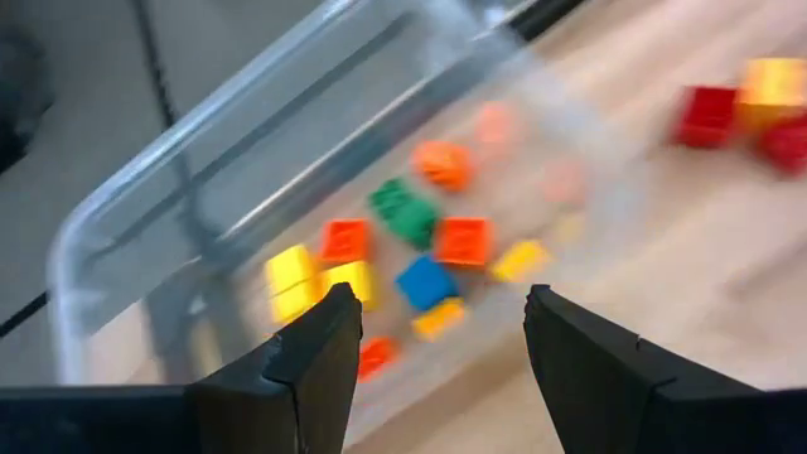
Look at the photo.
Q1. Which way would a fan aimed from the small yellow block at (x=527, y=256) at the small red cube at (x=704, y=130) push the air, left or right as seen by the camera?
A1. Right.

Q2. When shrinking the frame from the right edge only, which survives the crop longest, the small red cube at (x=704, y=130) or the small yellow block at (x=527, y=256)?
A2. The small yellow block.

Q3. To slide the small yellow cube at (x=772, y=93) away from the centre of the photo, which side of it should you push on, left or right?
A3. Left.

